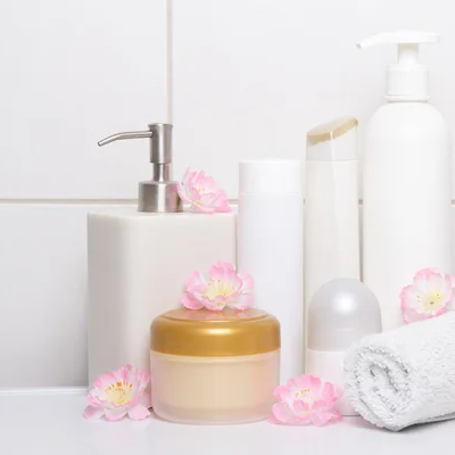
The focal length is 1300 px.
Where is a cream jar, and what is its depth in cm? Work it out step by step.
Location: (214, 365)
Endpoints: (151, 372), (279, 358)
Size in the image = √((279 − 151)² + (372 − 358)²) = 129 px
Real size ≈ 7.4 cm
Distance from the camera = focal length × real size ÷ size in the image = 1300 × 7.4 ÷ 129 = 74.6 cm
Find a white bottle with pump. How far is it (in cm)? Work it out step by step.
Location: (404, 180)
Endpoints: (399, 325), (411, 32)
Size in the image = √((411 − 399)² + (325 − 32)²) = 293 px
Real size ≈ 18.7 cm
Distance from the camera = focal length × real size ÷ size in the image = 1300 × 18.7 ÷ 293 = 83.0 cm
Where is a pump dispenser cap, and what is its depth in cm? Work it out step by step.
Location: (162, 166)
Endpoints: (148, 125), (164, 212)
Size in the image = √((164 − 148)² + (212 − 125)²) = 88 px
Real size ≈ 5.5 cm
Distance from the camera = focal length × real size ÷ size in the image = 1300 × 5.5 ÷ 88 = 81.2 cm
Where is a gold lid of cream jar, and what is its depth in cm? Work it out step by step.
Location: (215, 332)
Endpoints: (150, 333), (279, 332)
Size in the image = √((279 − 150)² + (333 − 332)²) = 129 px
Real size ≈ 7.4 cm
Distance from the camera = focal length × real size ÷ size in the image = 1300 × 7.4 ÷ 129 = 74.6 cm
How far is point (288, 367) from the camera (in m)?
0.811
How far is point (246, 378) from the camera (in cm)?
75.0
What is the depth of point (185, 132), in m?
0.903
